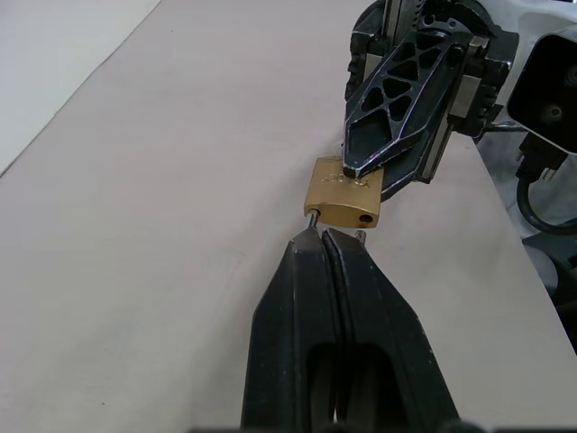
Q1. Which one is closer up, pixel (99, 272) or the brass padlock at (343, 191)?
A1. the brass padlock at (343, 191)

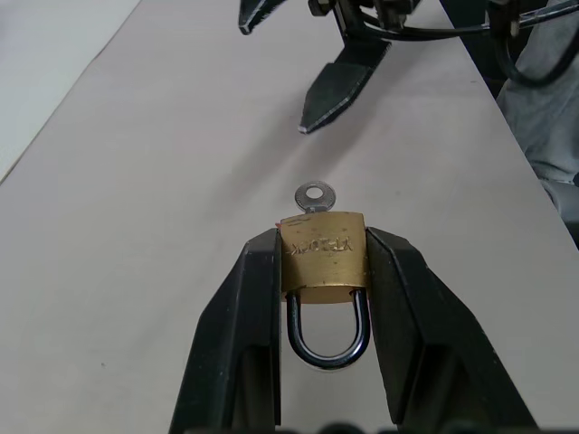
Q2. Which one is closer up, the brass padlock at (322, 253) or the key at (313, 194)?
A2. the brass padlock

